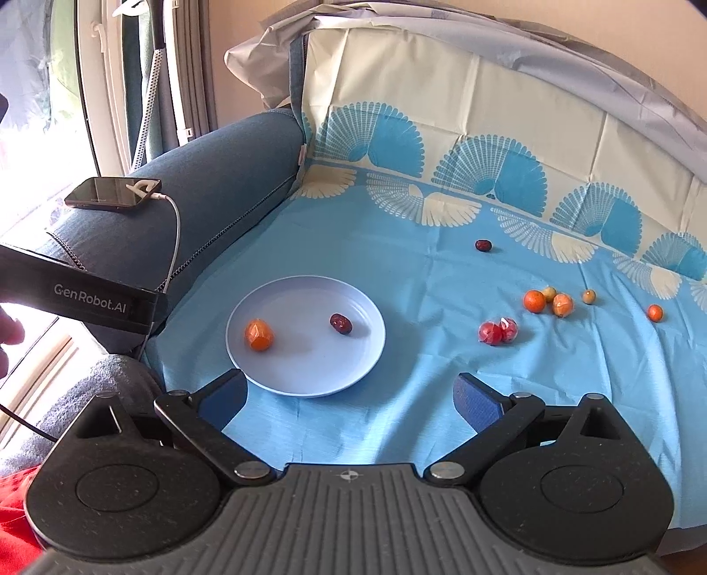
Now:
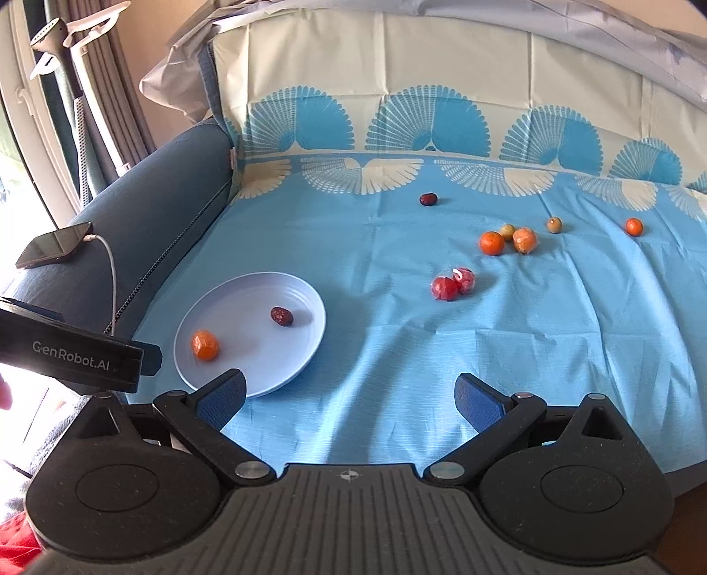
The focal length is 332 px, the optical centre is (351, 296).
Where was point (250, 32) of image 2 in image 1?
[348, 37]
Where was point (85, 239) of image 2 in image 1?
[153, 196]
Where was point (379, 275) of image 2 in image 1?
[433, 307]
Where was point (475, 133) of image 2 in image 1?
[534, 192]
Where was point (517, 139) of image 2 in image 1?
[569, 207]
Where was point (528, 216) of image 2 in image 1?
[567, 282]
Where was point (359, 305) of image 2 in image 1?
[412, 331]
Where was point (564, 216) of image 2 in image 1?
[598, 290]
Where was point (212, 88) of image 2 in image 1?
[297, 80]
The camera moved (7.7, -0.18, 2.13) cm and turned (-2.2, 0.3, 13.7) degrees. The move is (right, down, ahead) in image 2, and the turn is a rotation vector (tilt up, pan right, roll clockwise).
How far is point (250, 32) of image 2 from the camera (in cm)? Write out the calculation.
Match in image 1: (348, 37)
Lens distortion: too large to triangulate
Depth: about 54.9 cm
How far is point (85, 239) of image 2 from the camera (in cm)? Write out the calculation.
Match in image 1: (153, 196)
Lens distortion: too large to triangulate
Depth: about 35.0 cm
